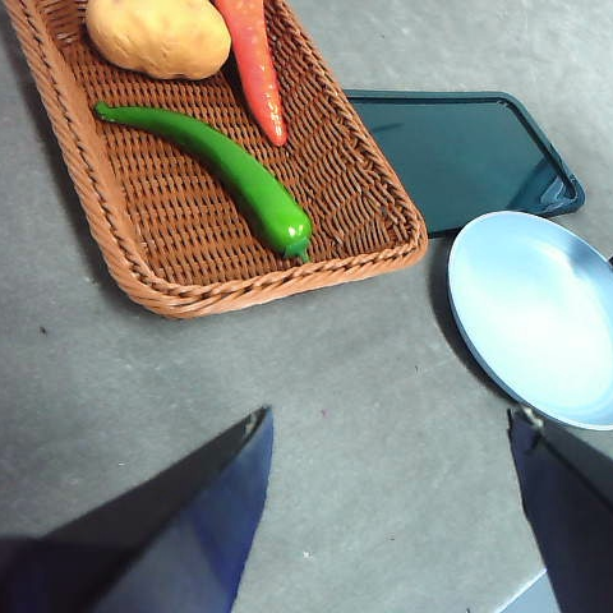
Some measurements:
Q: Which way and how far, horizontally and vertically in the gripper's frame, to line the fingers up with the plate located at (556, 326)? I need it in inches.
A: Move the gripper 5.2 in to the right and 4.3 in down.
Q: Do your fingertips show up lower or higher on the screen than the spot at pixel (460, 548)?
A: The fingertips are higher in the photo.
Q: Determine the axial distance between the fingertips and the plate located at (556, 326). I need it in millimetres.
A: 326 mm or so.
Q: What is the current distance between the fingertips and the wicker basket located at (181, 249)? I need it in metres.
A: Estimated at 0.263 m.
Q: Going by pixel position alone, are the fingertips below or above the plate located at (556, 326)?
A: The fingertips appear below the plate located at (556, 326) in the photo.
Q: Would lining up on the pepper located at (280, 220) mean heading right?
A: no
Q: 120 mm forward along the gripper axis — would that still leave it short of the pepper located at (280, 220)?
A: yes
